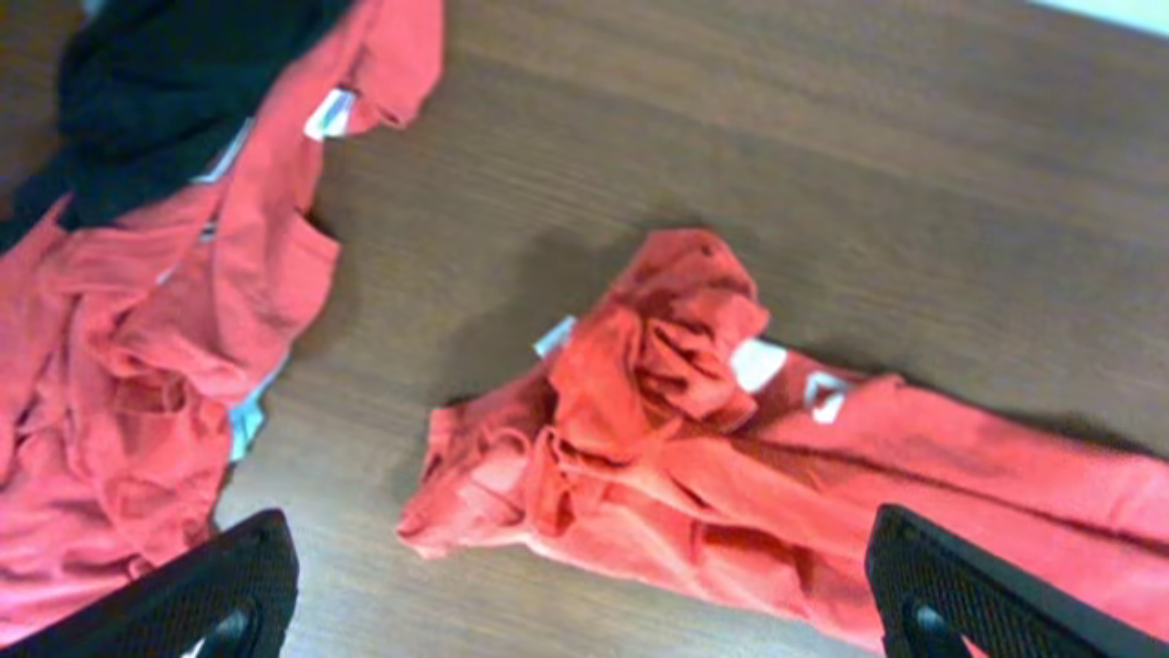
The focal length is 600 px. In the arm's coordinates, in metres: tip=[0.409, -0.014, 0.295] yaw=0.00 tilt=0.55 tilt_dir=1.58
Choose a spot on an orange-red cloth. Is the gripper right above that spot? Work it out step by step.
Orange-red cloth: at (156, 313)
Where the gripper would land: (585, 430)
Error right in the image ≈ -0.246 m
Error up in the image ≈ 0.062 m
Image right, in the arm's axes = (cos(yaw), sin(yaw)) = (cos(0.00), sin(0.00)) = (1.000, 0.000)
Image up, in the arm's axes = (-sin(yaw), cos(yaw)) = (0.000, 1.000)
Move = error right × image right + error up × image up = -0.246 × (1.000, 0.000) + 0.062 × (0.000, 1.000) = (-0.246, 0.062) m
Goal = tip + move = (0.409, -0.014) + (-0.246, 0.062) = (0.163, 0.048) m
Distance to move = √((-0.246)² + 0.062²) = 0.254 m
Lined up (within 0.02 m)? 0.254 ≥ 0.02, so no
